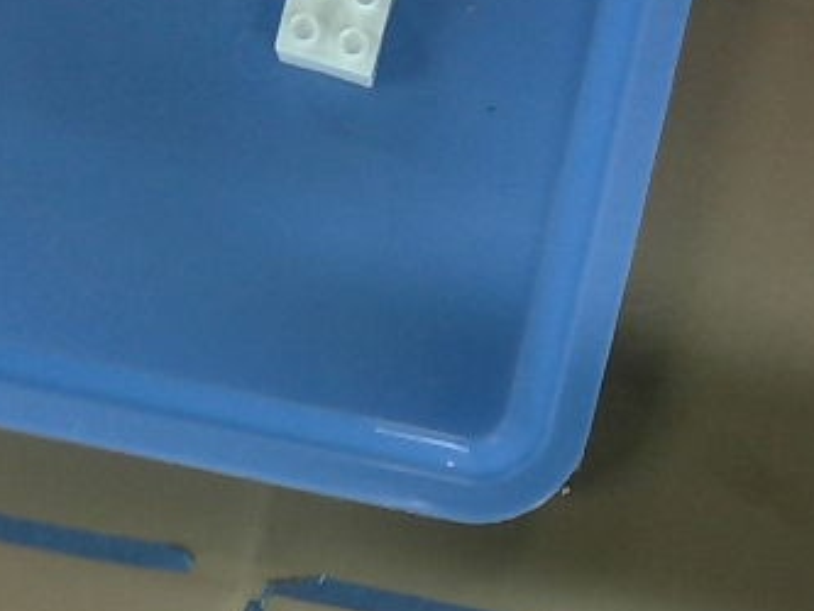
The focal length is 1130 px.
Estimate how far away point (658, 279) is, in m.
0.402
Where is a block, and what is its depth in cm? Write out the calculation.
Location: (336, 18)
Edge pixels: (283, 5), (385, 32)
Size in the image = √((385 - 283)² + (32 - 5)²) = 106 px
True size ≈ 3.3 cm
Distance from the camera = focal length · true size / size in the image = 1130 · 3.3 / 106 = 35.2 cm
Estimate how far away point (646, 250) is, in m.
0.400
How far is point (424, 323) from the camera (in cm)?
39.7
